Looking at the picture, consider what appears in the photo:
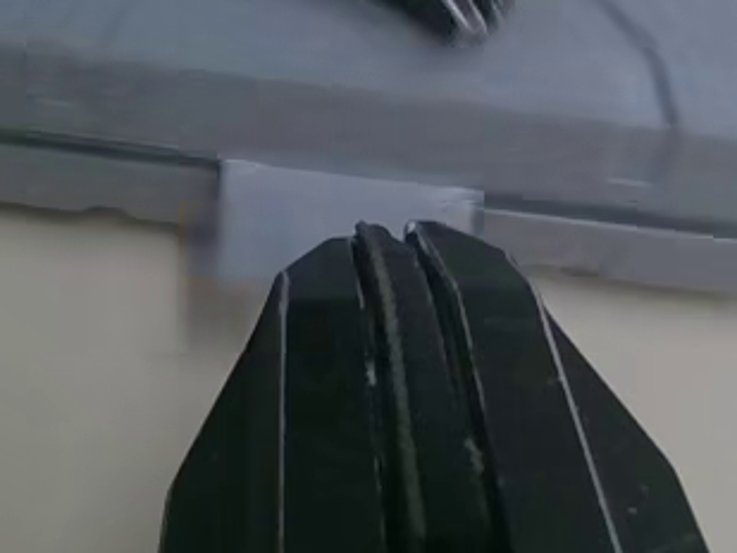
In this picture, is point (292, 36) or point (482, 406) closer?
point (482, 406)

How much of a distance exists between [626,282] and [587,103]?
48 mm

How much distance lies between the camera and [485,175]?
138 mm

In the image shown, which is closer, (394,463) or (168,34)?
(394,463)

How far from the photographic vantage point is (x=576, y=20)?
0.14 metres

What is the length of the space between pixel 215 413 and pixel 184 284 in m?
0.08

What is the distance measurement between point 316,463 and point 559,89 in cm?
8.3

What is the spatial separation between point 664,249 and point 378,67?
2.19 inches

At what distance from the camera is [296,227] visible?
134mm

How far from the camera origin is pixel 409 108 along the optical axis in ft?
0.43

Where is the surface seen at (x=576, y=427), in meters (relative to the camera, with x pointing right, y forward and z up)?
(0.014, 0.067, -0.010)

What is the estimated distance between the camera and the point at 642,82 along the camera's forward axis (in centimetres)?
13.2

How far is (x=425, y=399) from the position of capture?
0.07m

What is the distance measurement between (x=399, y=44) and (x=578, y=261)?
47 mm

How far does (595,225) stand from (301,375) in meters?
0.09

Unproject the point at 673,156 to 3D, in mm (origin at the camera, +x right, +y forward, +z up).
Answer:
(43, 134, 17)

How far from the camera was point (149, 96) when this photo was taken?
0.433 feet

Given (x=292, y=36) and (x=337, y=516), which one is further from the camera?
(x=292, y=36)

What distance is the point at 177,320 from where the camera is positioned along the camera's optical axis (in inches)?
5.76

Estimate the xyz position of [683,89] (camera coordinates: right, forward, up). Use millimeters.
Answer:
(45, 133, 27)

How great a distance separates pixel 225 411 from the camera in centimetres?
7.0
